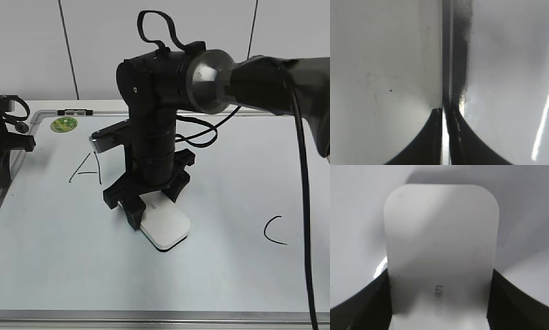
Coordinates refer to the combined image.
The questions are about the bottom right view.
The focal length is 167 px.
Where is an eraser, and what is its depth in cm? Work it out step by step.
Position in the image: (441, 251)
Edge pixels: (387, 256), (494, 256)
Span in the image = 494 − 387 = 107 px
Actual span ≈ 6.0 cm
Distance from the camera = focal length × actual span ÷ span in the image = 167 × 6.0 ÷ 107 = 9.4 cm
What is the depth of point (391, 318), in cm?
10.6
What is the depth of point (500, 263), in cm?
15.8
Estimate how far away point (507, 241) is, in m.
0.15
